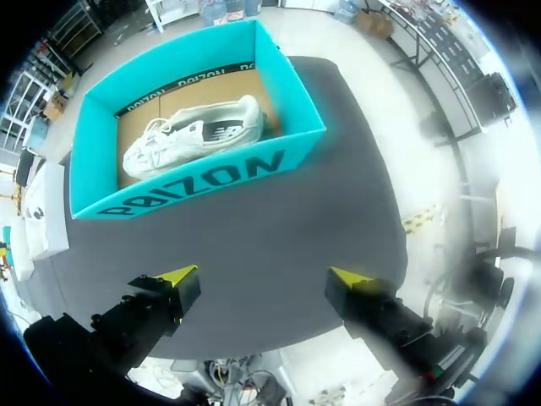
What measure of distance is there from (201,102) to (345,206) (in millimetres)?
383

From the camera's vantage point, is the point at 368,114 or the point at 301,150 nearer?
the point at 301,150

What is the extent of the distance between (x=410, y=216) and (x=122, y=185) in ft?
5.962

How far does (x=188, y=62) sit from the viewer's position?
0.872 feet

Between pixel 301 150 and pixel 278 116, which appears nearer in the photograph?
pixel 301 150

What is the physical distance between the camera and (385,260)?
33.5 centimetres

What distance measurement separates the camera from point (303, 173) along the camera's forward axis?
33.9 cm

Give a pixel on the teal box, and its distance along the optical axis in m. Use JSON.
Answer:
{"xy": [199, 182], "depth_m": 0.240}

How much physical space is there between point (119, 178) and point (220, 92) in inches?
12.00

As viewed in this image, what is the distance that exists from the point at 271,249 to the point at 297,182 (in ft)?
0.449

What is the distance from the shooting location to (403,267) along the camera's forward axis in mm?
337

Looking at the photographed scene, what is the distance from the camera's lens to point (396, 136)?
1.201 meters

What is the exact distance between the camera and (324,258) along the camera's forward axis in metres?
0.329

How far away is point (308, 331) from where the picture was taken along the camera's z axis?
1.038 feet

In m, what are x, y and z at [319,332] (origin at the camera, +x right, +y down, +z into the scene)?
(0.123, 0.295, 0.318)

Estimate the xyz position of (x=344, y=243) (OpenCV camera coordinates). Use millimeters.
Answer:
(162, 80, 333)

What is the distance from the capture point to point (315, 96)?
356 millimetres
